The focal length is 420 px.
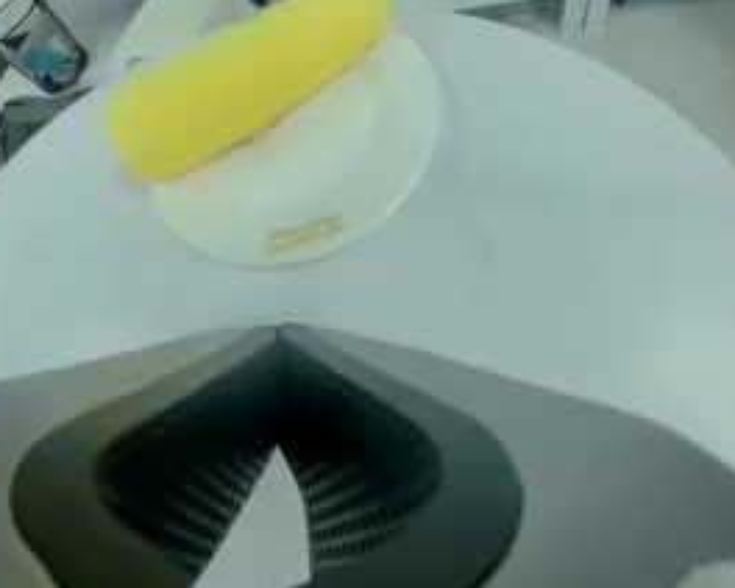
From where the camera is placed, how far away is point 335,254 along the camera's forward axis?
16.6cm

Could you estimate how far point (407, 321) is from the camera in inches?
6.18

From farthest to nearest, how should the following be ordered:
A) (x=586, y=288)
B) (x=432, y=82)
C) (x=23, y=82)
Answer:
(x=23, y=82), (x=432, y=82), (x=586, y=288)

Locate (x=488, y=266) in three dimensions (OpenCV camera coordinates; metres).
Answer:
(0.044, -0.009, 0.159)

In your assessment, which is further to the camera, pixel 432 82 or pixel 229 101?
pixel 432 82

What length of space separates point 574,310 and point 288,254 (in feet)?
0.348

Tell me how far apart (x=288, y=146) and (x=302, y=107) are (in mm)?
23

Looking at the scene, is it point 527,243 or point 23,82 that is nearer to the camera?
point 527,243

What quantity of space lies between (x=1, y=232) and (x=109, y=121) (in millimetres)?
136

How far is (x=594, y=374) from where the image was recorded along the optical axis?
0.473 ft

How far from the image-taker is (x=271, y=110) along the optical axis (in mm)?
168

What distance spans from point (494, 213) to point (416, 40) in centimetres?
10.0

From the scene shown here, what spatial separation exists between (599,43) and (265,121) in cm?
108.1

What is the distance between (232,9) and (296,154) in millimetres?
752

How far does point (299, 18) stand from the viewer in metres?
0.153

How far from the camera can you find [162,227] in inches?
7.26

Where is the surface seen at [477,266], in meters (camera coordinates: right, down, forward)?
(0.040, -0.009, 0.159)

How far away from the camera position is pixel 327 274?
16.5 centimetres

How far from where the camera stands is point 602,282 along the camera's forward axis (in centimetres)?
15.0

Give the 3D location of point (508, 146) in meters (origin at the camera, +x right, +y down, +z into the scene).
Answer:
(0.061, -0.058, 0.169)

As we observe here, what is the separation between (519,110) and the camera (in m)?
0.172

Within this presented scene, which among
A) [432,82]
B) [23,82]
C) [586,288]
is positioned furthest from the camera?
[23,82]

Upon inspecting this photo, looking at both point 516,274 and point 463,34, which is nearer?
point 516,274
